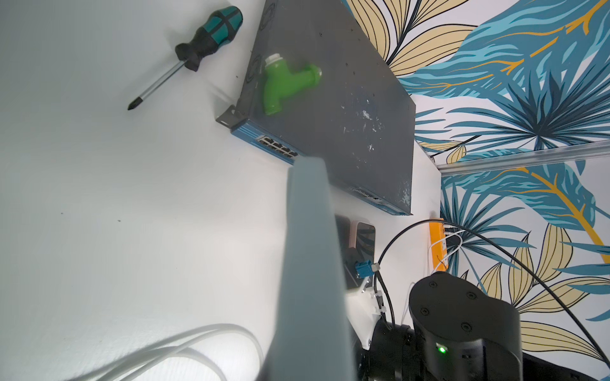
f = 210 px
In this photo, does the green fitting @ (284, 85) lie less than 0.5 m from the point the shot was taken from?
yes
In this photo, does the surface at (484, 88) lie less than 0.2 m from the point the shot was taken from?
no
In this photo, does the surface at (143, 91) lie less than 0.4 m from the point the shot was taken from?
yes
In this photo, does the screwdriver @ (198, 46) lie less than 0.4 m from the point the shot was taken from?
yes
In this photo, does the surface at (344, 111) lie less than 0.21 m from the point the shot was taken from?
no
In this photo, does the surface at (472, 124) lie less than 0.28 m from the point the shot was taken from?
no
The surface at (425, 244) is how far from the camera (metres)? Leave out the unit.
0.669
The surface at (114, 271): less than 0.4 m from camera?
yes
